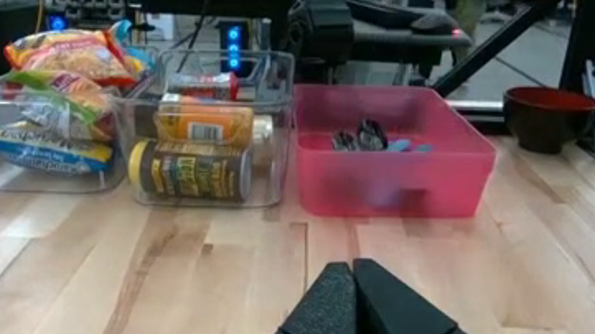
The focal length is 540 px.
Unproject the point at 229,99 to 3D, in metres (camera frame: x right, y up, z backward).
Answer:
(-0.080, 0.079, -0.633)

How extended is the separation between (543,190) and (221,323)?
392 mm

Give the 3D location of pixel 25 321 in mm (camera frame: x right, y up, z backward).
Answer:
(-179, -102, -345)

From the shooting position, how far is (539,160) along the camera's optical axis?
65.7 cm

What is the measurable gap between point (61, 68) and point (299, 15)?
28.6cm

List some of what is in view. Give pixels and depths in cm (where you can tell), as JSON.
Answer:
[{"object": "red bin", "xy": [393, 185], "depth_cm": 49.5}, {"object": "spoon", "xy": [406, 145]}]

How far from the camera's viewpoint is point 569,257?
44.4 cm

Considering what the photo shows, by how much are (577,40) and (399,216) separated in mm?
391

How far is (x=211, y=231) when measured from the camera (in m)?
0.468

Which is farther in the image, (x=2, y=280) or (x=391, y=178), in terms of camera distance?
(x=391, y=178)

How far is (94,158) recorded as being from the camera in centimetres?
53.2

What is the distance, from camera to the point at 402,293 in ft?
0.287

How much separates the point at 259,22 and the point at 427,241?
0.845 m

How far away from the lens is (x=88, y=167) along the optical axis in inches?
20.94

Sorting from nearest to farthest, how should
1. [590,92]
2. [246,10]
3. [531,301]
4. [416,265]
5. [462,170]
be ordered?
[531,301] < [416,265] < [462,170] < [590,92] < [246,10]

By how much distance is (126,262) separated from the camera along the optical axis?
415 millimetres

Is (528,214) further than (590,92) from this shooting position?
No

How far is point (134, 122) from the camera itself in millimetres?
491
